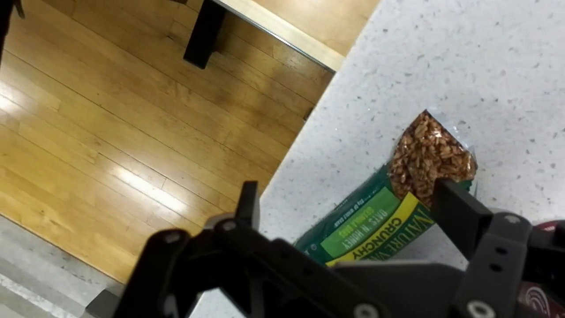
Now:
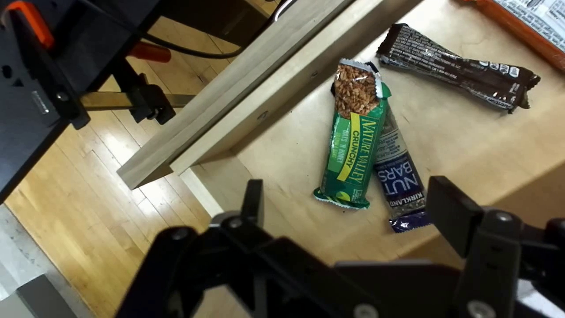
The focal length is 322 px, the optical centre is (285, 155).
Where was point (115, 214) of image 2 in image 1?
[145, 205]
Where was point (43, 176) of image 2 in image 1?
[65, 197]
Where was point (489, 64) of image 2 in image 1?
out of view
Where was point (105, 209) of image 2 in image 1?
[133, 204]
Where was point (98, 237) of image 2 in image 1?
[138, 234]
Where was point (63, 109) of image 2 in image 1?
out of view
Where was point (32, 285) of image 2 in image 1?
[96, 302]
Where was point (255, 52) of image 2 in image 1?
out of view
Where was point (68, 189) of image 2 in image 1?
[92, 200]
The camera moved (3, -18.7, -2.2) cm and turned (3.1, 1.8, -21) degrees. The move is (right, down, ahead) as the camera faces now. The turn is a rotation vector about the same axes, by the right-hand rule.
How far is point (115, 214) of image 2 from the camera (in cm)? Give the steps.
In image 1: (145, 205)
Lens distortion: small
Without the rotation = (145, 205) rotated by (-3.1, -1.8, 21) degrees = (120, 167)
Disparity in y = 167 - 214 = -47 px
Pixels from centre = 167 - 155 = 12 px
Depth = (focal length × move down - pixels from centre × move ahead) / disparity = (322 × (-18.7) - 12 × (-2.2)) / (-47) = (-6021.4 - (-26.4)) / (-47) = -5995 / (-47) = 127.6 cm
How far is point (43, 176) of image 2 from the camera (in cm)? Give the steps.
In image 1: (65, 197)
Lens distortion: small
Without the rotation = (65, 197) rotated by (-3.1, -1.8, 21) degrees = (46, 130)
Disparity in y = 130 - 176 = -46 px
Pixels from centre = 130 - 155 = -25 px
Depth = (focal length × move down - pixels from centre × move ahead) / disparity = (322 × (-18.7) - (-25) × (-2.2)) / (-46) = (-6021.4 - 55) / (-46) = -6076.4 / (-46) = 132.1 cm
